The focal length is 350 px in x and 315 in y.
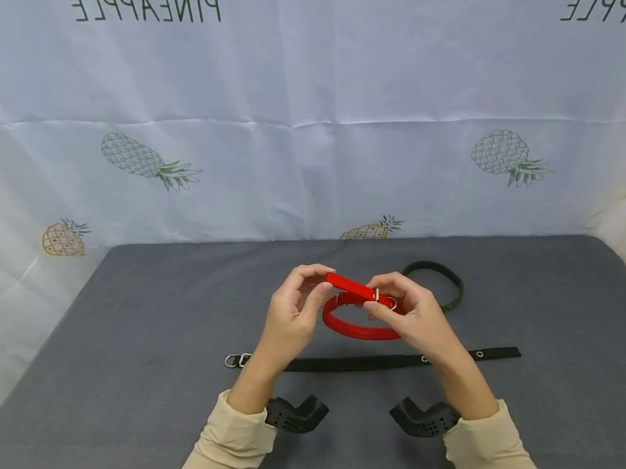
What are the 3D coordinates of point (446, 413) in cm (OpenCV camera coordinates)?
(13.3, 19.8, 34.6)

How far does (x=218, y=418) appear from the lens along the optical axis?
349 mm

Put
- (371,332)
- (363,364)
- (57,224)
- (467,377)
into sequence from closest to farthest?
(467,377)
(371,332)
(363,364)
(57,224)

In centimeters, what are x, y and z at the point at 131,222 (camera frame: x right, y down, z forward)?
(-34.8, -2.7, 70.5)

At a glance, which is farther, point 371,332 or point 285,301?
point 371,332

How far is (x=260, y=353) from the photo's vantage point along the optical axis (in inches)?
14.28

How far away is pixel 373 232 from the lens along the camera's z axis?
70.7 cm

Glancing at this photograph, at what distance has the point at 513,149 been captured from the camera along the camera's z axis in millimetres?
569

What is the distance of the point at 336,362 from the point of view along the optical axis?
1.768 feet

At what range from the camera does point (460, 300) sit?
594 mm

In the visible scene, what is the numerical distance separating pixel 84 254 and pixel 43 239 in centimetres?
7.6

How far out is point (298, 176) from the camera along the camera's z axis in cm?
59.6

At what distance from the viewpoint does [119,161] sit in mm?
607

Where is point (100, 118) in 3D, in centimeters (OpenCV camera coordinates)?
(-32.1, -19.7, 55.8)

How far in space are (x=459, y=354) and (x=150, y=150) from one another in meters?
0.553

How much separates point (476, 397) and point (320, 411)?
0.160 metres

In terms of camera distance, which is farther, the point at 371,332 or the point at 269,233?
the point at 269,233

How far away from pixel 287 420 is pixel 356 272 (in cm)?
32.7

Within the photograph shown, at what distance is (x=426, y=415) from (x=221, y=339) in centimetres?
33.9

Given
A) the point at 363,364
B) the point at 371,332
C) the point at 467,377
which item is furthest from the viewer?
the point at 363,364

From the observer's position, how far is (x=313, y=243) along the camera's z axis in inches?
28.21

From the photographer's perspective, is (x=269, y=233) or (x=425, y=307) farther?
(x=269, y=233)

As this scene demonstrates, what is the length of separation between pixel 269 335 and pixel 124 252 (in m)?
0.483
